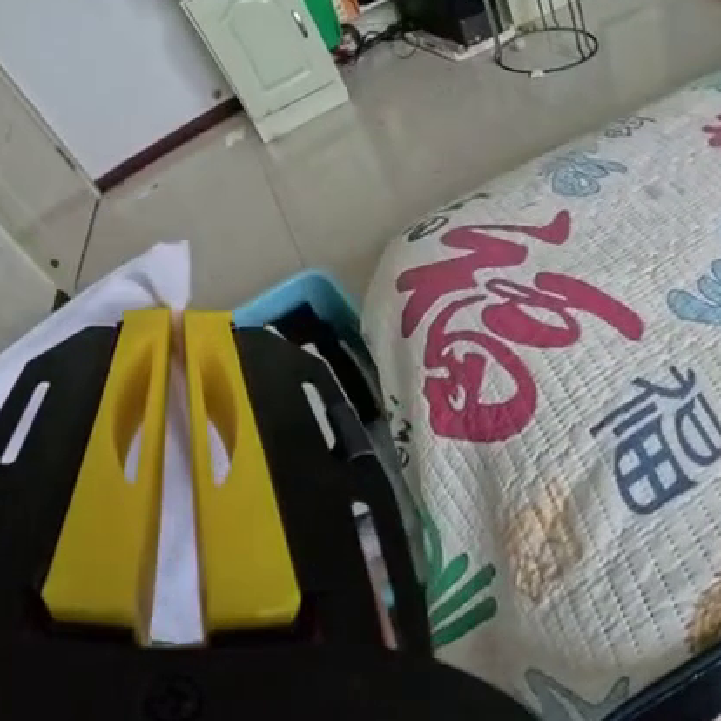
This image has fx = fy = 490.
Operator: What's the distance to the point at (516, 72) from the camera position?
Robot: 8.3 feet
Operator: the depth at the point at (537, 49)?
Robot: 8.6 feet
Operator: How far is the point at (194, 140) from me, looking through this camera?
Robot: 11.8 feet
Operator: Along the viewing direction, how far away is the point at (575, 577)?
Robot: 1.1 feet
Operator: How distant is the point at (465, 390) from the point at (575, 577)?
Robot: 0.6 feet
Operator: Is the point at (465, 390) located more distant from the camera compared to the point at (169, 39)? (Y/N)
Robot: N
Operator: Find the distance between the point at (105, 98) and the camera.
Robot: 10.3 feet
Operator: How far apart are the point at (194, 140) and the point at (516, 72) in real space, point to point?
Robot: 8.2 feet
